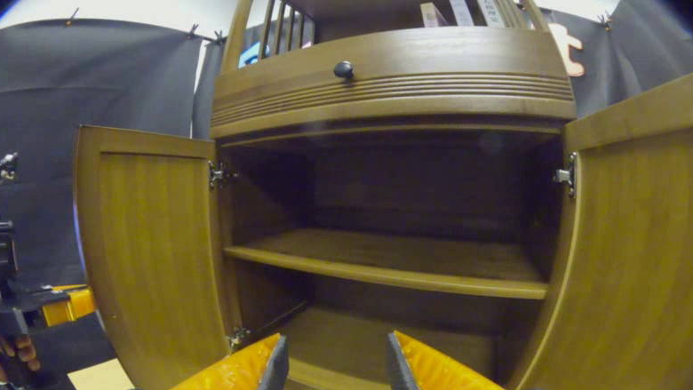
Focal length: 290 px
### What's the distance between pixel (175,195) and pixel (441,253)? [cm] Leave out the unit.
46.5

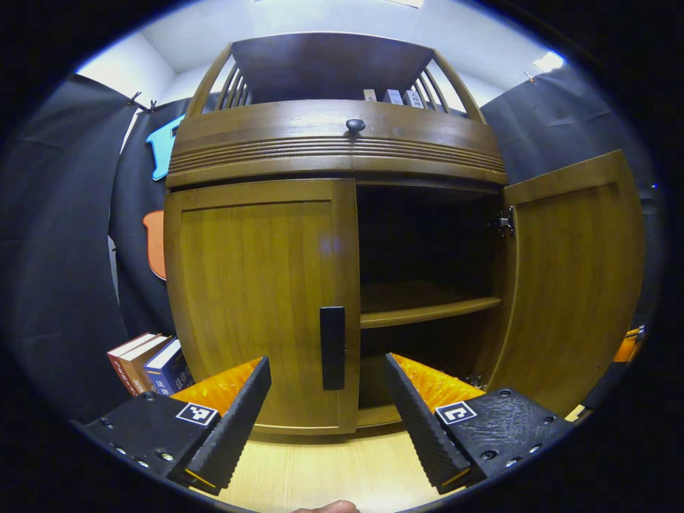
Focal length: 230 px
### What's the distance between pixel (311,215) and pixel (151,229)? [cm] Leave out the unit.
72.5

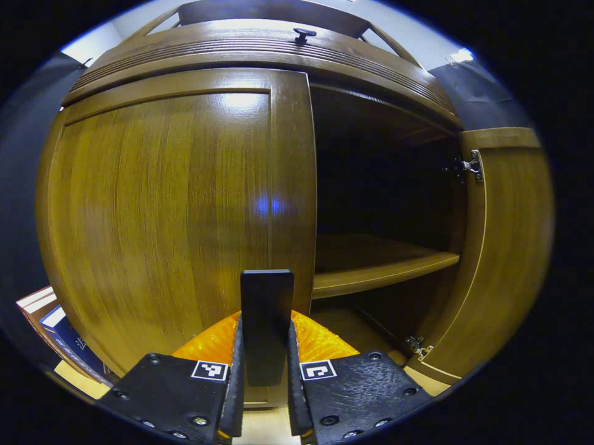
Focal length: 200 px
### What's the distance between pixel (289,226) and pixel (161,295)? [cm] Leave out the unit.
11.6

